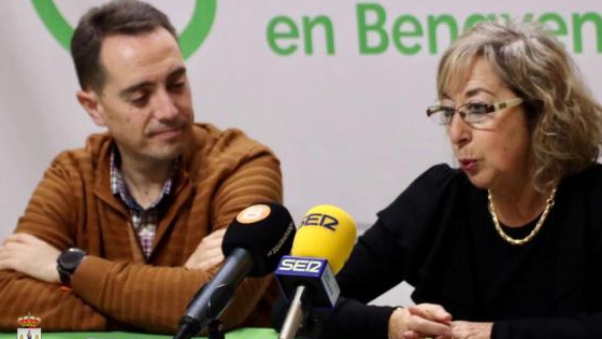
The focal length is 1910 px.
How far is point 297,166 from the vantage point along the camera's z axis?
743cm

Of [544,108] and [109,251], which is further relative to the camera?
[109,251]

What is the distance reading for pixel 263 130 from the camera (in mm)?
7452

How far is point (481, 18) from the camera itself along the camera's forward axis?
6.93 meters

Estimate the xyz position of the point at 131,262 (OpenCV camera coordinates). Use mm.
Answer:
(-546, 298, 6154)

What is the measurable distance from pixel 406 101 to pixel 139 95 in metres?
1.30

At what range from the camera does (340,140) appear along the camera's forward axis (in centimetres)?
734

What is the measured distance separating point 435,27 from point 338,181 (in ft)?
2.49

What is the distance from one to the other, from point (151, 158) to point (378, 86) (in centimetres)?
122

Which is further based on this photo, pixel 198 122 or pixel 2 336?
pixel 198 122

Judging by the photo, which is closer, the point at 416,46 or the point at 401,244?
the point at 401,244

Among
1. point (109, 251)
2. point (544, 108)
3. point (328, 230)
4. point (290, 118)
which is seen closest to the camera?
point (328, 230)

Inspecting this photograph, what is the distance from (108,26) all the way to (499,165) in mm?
1800

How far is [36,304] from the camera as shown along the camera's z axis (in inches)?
228

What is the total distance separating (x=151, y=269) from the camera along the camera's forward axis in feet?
18.8

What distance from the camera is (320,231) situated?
3.46 meters

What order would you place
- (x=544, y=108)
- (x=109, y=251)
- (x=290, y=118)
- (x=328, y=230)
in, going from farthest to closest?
(x=290, y=118) > (x=109, y=251) > (x=544, y=108) > (x=328, y=230)

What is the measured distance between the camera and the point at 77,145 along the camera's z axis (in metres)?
7.80

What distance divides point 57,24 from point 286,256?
4617 millimetres

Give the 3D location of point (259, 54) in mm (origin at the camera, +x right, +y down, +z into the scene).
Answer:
(-161, -448, 7420)

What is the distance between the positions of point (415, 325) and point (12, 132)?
356 cm

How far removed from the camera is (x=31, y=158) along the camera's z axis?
7.89 meters

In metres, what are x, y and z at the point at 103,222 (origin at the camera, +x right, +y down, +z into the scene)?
(-0.65, 0.17, 6.28)
